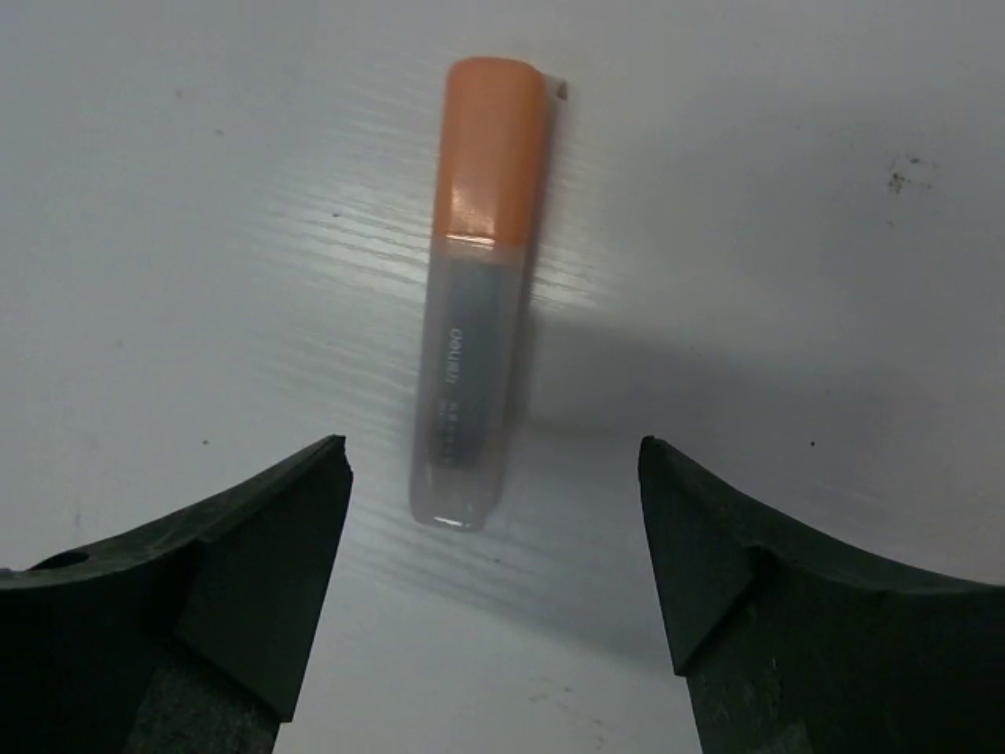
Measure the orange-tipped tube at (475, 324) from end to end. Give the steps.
Real size ≈ 12.0 cm
Opposite edges: (454, 527), (503, 59)
Size in pixels = √((503 − 454)² + (527 − 59)²) = 471 px
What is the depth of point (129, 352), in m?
0.186
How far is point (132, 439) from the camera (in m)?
0.192
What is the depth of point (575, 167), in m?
0.153
